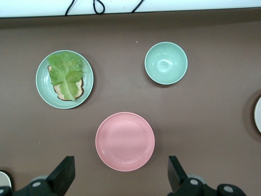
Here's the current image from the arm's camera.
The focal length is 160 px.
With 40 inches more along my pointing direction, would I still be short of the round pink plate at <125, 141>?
no
